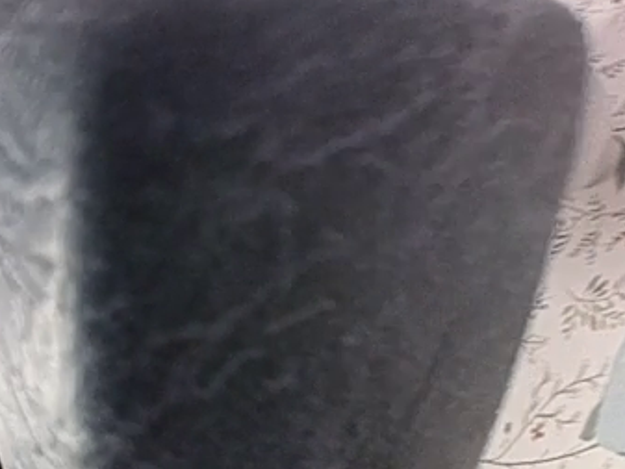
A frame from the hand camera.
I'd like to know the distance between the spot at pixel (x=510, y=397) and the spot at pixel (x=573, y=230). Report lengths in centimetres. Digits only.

12.7

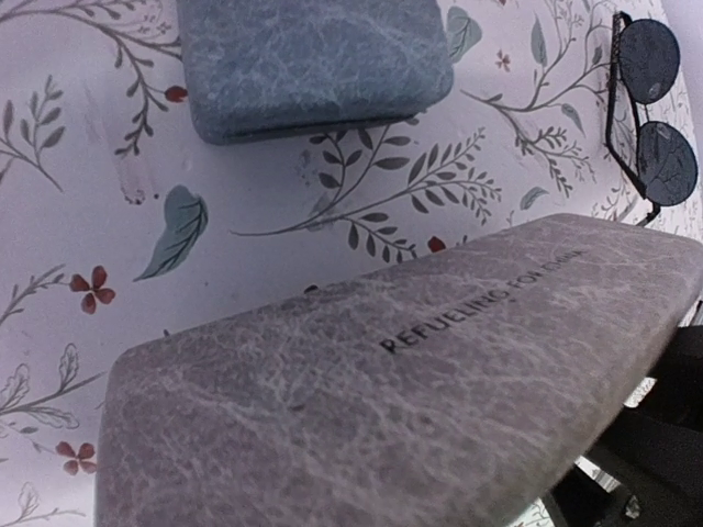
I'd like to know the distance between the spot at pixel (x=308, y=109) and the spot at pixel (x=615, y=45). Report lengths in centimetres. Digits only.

24.4

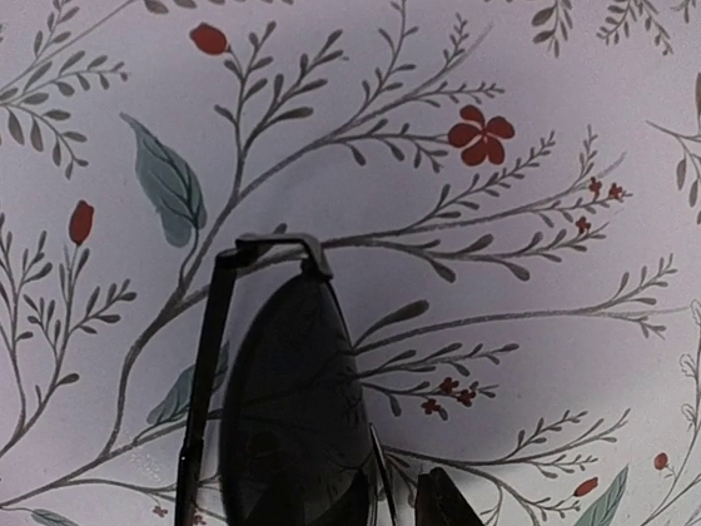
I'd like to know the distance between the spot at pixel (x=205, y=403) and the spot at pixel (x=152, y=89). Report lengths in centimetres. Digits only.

7.2

